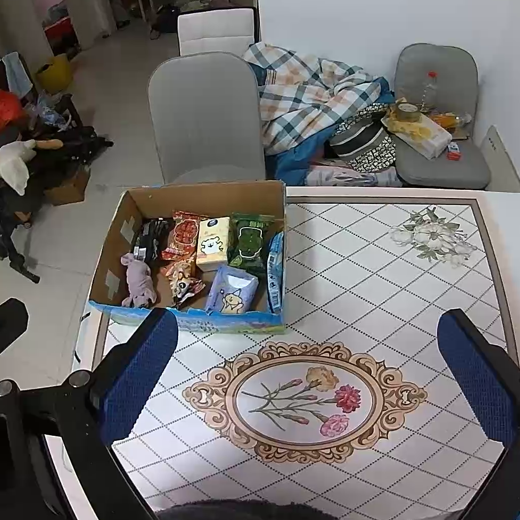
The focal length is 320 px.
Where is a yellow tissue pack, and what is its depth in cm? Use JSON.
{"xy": [213, 243], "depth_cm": 54.7}
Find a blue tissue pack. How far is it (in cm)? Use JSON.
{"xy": [232, 292], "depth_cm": 49.6}
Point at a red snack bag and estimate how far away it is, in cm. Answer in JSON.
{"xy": [182, 234], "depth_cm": 57.6}
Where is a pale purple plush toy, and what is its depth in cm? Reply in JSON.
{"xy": [138, 279], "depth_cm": 50.2}
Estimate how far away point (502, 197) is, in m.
0.673
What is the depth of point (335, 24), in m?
1.046
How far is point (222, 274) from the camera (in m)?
0.492
